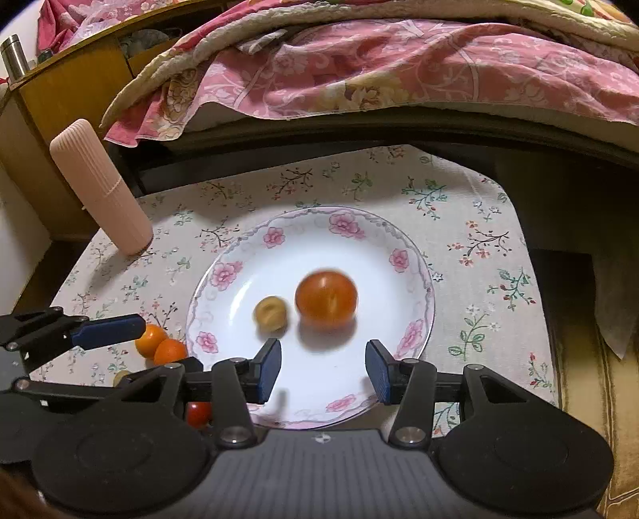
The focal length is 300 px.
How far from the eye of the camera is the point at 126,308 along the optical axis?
28.1cm

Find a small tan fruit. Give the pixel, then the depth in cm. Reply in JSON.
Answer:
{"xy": [271, 313], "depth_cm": 21.4}

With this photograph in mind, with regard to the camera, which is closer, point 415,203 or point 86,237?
point 415,203

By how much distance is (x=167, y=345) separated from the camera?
0.664 ft

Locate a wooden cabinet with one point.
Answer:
[68,92]

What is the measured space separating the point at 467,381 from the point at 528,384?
12.9 centimetres

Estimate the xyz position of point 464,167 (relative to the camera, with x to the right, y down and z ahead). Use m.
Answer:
(0.142, -0.109, 0.261)

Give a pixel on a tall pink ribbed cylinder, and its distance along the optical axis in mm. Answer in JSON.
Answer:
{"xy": [100, 187], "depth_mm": 252}

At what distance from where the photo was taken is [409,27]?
21.0cm

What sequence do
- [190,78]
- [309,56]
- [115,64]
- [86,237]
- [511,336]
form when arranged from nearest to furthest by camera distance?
[511,336]
[309,56]
[190,78]
[115,64]
[86,237]

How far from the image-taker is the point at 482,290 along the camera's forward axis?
0.685 feet

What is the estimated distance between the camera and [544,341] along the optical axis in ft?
0.56

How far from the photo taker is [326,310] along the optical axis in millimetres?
187

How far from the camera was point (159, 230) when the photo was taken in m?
0.35

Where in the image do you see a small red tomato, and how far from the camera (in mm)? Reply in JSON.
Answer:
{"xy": [198, 413], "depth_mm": 177}

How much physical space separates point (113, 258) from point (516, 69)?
1.740ft

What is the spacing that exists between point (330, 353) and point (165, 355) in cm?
12.5

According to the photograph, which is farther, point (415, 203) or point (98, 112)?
point (98, 112)

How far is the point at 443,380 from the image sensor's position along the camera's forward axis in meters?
0.09

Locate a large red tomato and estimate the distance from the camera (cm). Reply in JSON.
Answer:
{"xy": [325, 299], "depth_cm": 18.6}

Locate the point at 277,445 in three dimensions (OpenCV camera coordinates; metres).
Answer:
(-0.009, 0.033, 0.051)

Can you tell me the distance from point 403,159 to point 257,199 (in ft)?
0.57
